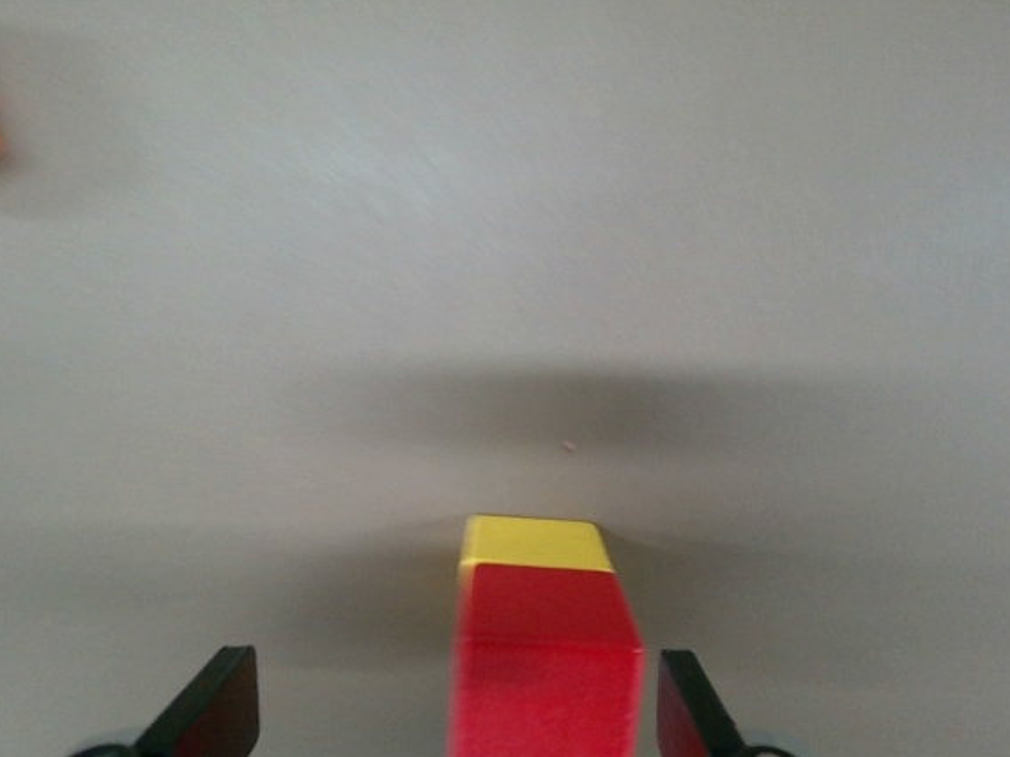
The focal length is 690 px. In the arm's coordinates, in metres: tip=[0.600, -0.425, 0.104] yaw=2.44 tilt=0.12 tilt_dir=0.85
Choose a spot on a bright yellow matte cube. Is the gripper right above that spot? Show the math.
Bright yellow matte cube: at (510, 540)
Where the gripper would land: (465, 611)
Offset right in the picture ≈ 0.012 m
Offset up in the picture ≈ -0.005 m (as if seen from straight overhead; perspective puts the point's pixel above the landing spot)
Picture right, in the arm's axes = (cos(yaw), sin(yaw)) = (cos(2.44), sin(2.44)) = (-0.764, 0.645)
Picture up, in the arm's axes = (-sin(yaw), cos(yaw)) = (-0.645, -0.764)
Move = offset right · picture right + offset up · picture up = 0.012 · (-0.764, 0.645) + (-0.005) · (-0.645, -0.764) = (-0.006, 0.012) m
Goal = tip + move = (0.600, -0.425) + (-0.006, 0.012) = (0.594, -0.413) m
Length of the move = √((-0.006)² + 0.012²) = 0.013 m
Lined up (within 0.02 m)? 0.013 < 0.02, so yes
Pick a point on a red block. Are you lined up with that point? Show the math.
Red block: at (545, 641)
Where the gripper would land: (465, 611)
Offset right in the picture ≈ 0.022 m
Offset up in the picture ≈ -0.004 m
Picture right, in the arm's axes = (cos(yaw), sin(yaw)) = (cos(2.44), sin(2.44)) = (-0.764, 0.645)
Picture up, in the arm's axes = (-sin(yaw), cos(yaw)) = (-0.645, -0.764)
Move = offset right · picture right + offset up · picture up = 0.022 · (-0.764, 0.645) + (-0.004) · (-0.645, -0.764) = (-0.014, 0.017) m
Goal = tip + move = (0.600, -0.425) + (-0.014, 0.017) = (0.586, -0.408) m
Length of the move = √((-0.014)² + 0.017²) = 0.022 m
Lined up (within 0.02 m)? 0.022 ≥ 0.02, so no
